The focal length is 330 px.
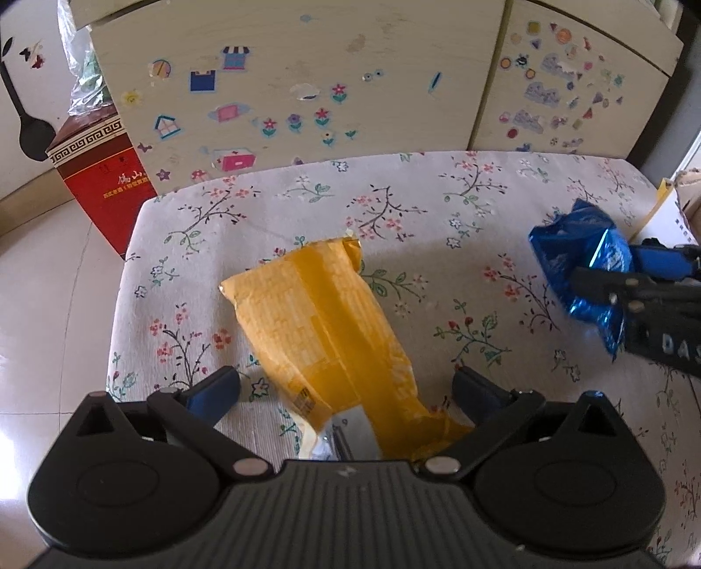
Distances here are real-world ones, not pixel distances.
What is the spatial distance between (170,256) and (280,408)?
12.5 centimetres

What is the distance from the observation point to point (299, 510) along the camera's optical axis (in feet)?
0.16

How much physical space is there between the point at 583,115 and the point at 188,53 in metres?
0.34

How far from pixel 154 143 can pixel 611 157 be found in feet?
1.55

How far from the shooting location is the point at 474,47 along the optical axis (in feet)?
0.54

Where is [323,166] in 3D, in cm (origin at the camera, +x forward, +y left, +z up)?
(23.4, 1.7, 9.6)

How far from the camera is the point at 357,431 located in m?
0.10

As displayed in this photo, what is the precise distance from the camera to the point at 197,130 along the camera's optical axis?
0.19 metres

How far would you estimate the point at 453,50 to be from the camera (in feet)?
0.55

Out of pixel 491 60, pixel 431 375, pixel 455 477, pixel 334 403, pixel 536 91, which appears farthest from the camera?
pixel 536 91

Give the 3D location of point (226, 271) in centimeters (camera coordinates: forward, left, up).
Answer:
(18.2, 7.0, 1.3)

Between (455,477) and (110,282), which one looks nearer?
(455,477)

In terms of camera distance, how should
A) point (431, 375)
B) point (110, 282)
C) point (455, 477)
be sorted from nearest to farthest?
point (455, 477) < point (431, 375) < point (110, 282)

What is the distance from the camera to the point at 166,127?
6.95 inches

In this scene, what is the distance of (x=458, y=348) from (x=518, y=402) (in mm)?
74

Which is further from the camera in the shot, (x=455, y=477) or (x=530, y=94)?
(x=530, y=94)

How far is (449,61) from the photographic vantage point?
17.4cm

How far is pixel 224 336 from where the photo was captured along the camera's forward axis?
0.16 m

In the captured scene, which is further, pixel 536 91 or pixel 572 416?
pixel 536 91

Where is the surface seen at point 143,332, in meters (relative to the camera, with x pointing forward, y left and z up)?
(0.161, 0.116, -0.022)

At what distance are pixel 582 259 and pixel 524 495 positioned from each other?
0.15 m

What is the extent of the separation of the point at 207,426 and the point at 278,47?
197 millimetres

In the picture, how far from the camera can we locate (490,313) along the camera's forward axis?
0.550ft
